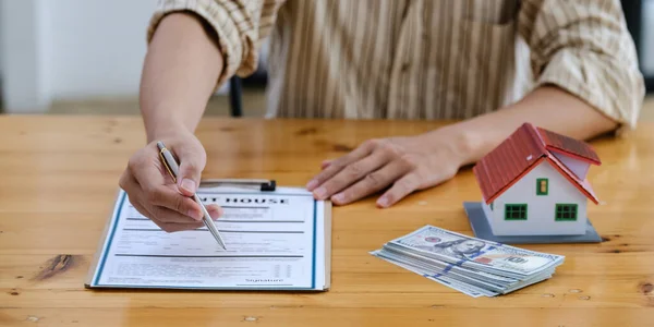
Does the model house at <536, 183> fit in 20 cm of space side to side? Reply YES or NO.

YES.

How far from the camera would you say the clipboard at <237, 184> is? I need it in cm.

Somewhere near 136.1 cm.

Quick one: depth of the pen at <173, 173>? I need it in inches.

It's roughly 48.2 in from the lens.

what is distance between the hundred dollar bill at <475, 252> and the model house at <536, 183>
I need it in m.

Around 0.101 m, point to point.

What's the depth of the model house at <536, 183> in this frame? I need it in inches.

That's 48.9 in.

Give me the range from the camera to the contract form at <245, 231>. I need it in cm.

Looks like 124.3 cm.

